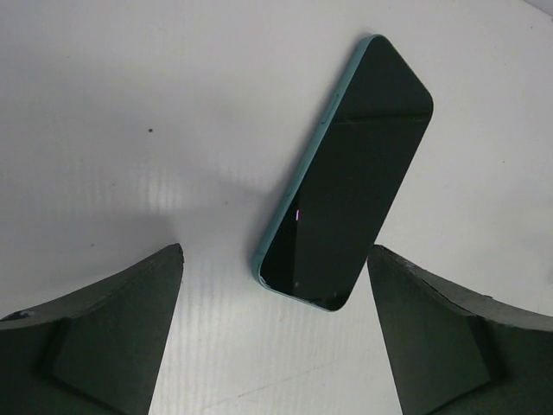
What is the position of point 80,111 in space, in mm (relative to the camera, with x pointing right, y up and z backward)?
(-73, 37, -123)

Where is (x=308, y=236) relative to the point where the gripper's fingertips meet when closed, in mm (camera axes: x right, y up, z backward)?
(18, 5, -30)

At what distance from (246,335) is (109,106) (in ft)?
0.422

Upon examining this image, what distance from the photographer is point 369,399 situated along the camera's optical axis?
0.253 meters

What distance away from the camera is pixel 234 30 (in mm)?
146

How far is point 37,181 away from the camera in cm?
12.1

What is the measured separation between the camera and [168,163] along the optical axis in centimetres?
14.3

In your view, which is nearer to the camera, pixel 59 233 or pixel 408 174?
pixel 59 233

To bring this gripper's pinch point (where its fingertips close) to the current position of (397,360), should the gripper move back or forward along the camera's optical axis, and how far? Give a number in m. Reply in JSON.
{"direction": "back", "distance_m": 0.035}

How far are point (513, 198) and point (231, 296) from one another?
27.6 centimetres

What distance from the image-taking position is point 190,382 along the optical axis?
17.1 centimetres

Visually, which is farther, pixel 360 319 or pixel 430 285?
pixel 360 319

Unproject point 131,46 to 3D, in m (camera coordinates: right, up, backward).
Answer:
(-0.056, 0.063, -0.127)

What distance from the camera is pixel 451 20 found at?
8.45 inches

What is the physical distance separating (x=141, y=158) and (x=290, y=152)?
72 mm

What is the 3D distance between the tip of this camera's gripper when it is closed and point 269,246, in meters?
0.018

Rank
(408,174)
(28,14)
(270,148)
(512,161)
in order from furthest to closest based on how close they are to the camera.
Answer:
(512,161) > (408,174) > (270,148) > (28,14)

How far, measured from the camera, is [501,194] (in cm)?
29.1

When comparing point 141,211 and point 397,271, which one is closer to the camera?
point 397,271

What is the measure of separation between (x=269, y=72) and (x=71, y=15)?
79 millimetres

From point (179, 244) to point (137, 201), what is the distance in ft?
0.081

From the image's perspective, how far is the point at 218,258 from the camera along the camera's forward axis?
0.540 ft

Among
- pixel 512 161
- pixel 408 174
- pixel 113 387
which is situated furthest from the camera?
pixel 512 161

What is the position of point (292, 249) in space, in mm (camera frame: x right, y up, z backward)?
(7, -19, -175)

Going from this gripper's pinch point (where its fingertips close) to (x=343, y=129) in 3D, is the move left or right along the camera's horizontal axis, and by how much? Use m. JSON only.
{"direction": "right", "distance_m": 0.036}

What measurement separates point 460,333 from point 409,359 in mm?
35

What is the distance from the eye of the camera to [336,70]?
177 millimetres
